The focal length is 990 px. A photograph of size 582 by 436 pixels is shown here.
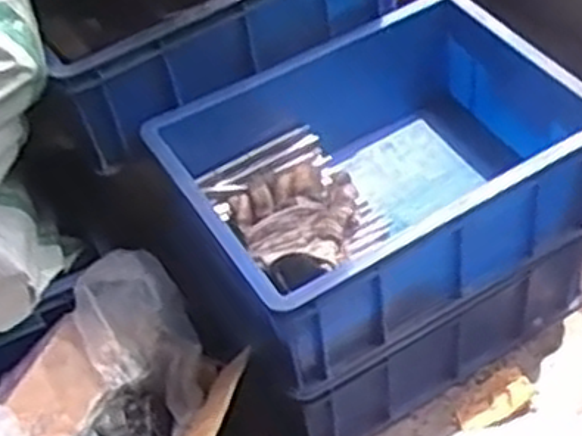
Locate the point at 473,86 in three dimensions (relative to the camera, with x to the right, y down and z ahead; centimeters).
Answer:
(21.9, -15.8, 117.7)

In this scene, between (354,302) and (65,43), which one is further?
(65,43)

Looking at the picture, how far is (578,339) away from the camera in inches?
43.79

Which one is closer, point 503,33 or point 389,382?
point 389,382

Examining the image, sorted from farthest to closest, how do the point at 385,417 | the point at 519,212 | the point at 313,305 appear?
the point at 385,417 → the point at 519,212 → the point at 313,305

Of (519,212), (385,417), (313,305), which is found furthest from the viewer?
(385,417)

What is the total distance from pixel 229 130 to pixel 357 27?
0.601ft

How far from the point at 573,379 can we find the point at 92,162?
1.905ft

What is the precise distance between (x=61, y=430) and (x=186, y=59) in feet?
1.27

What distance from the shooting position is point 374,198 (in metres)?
1.11

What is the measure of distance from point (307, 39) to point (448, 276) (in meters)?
0.30

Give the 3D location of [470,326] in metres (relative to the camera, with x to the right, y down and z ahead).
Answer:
(0.191, 0.115, 1.039)

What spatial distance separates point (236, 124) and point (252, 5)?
132mm

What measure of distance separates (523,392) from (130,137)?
19.80 inches

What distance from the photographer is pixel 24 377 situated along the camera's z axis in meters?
1.04

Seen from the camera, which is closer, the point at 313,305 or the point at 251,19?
the point at 313,305

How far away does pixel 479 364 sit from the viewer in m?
1.09

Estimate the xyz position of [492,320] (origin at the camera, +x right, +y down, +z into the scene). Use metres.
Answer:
(0.218, 0.111, 1.058)

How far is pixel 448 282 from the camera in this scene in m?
0.98

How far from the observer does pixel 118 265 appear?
1056 mm

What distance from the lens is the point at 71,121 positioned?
1.05 metres

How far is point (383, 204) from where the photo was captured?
3.644 ft

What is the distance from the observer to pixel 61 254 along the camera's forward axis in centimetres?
112.4
